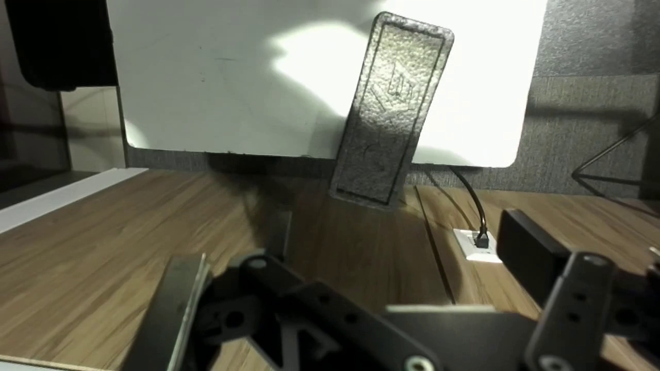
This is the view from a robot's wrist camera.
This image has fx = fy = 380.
I'd like the distance from the camera to the white socket at (471,246). (Unit: inches) Leave out the unit. -> 31.3
Which one is farther, camera-wise: the spot at pixel (25,246) or the spot at pixel (591,183)? -> spot at pixel (591,183)
What depth does the camera see the spot at pixel (399,172) at? (Unit: inches) Leave out the unit. -> 10.7
